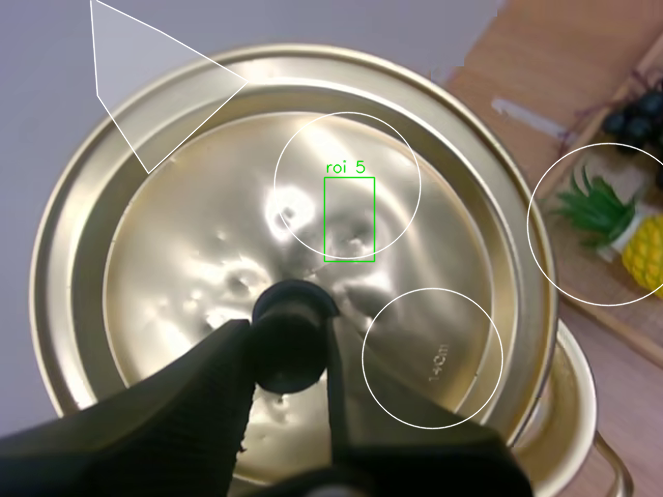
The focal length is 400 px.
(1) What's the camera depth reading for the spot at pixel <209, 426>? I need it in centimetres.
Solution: 9.0
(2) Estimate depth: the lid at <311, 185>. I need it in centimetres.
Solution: 14.7
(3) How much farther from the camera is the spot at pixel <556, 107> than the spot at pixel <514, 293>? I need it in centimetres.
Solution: 24.4
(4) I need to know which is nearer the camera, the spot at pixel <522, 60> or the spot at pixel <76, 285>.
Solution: spot at pixel <76, 285>
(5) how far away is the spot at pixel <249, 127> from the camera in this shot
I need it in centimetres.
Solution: 14.7
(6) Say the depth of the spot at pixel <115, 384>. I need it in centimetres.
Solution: 14.9
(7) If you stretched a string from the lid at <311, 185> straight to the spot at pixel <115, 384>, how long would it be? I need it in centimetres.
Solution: 10.4
